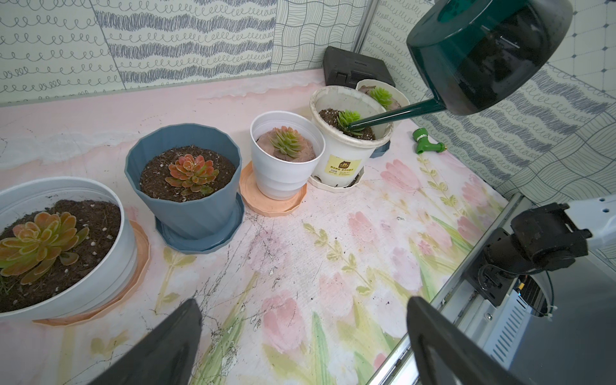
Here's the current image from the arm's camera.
What is the true 3D distance from pixel (x=328, y=180) to pixel (x=394, y=30)? Answer: roughly 65.7 centimeters
please estimate depth for pixel (x=328, y=180) Answer: Roughly 46.2 centimeters.
Work out how far pixel (x=310, y=179) is from the camera's viewpoint. Answer: The depth is 47.0 centimeters.
I need to know which is nearer the camera, pixel (x=402, y=141) or pixel (x=201, y=169). Answer: I'd say pixel (x=201, y=169).
how far away is pixel (x=547, y=168) from the camera in this shot Answer: Its depth is about 57.5 centimeters.
how far away is pixel (x=394, y=30) from the camera in this shot Answer: Pixel (x=394, y=30) sits about 77.3 centimeters away.
